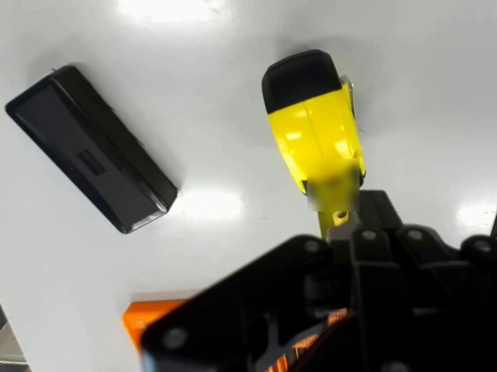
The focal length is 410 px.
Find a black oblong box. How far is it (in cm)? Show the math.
Pixel: (94, 150)
Edge pixels: (36, 83), (151, 221)
Span in pixels = √((151 - 36)² + (221 - 83)²) = 180 px
True span ≈ 11.8 cm
Distance = focal length · true span / span in pixels = 410 · 11.8 / 180 = 26.9 cm
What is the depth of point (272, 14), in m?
0.261
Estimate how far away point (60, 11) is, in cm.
26.3
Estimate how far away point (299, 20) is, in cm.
26.3
